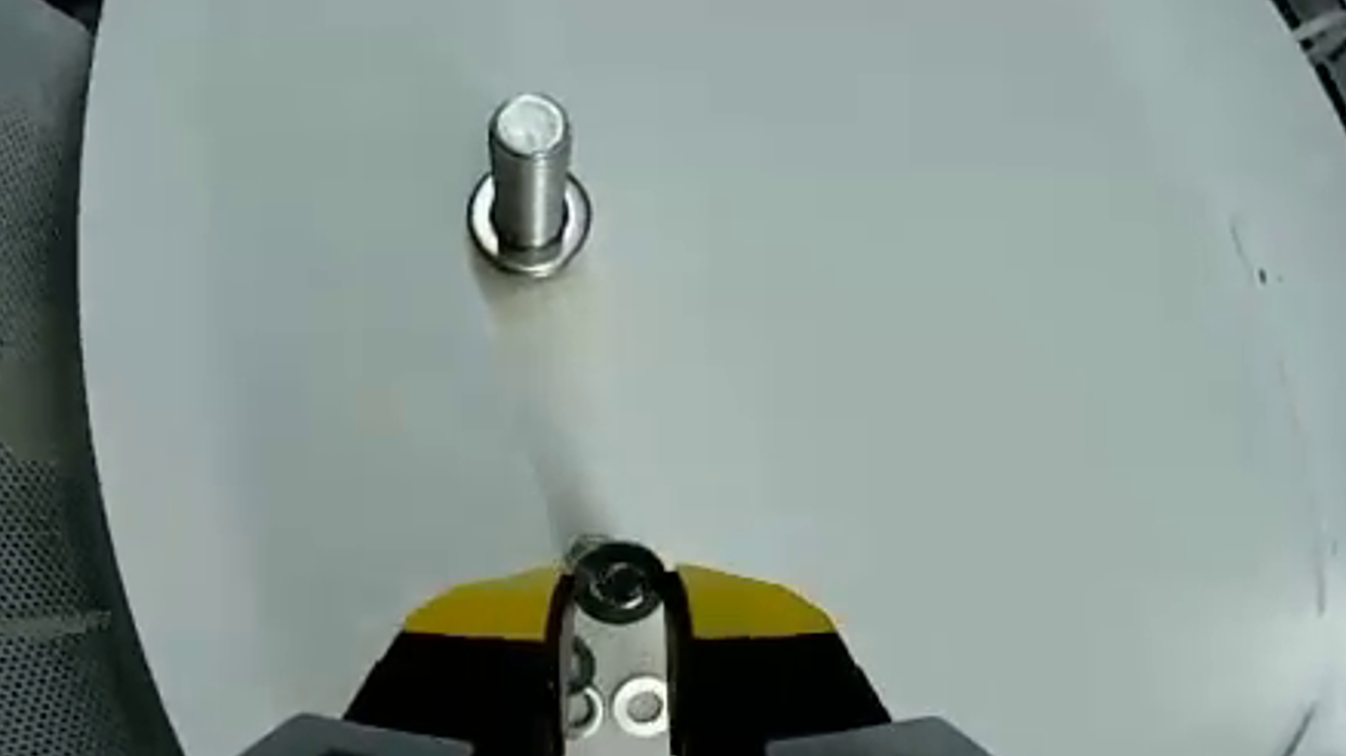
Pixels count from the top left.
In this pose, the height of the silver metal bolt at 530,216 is 0.066 meters.
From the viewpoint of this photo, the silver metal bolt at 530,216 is 0.169 meters away.
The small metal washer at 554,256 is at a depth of 0.186 meters.
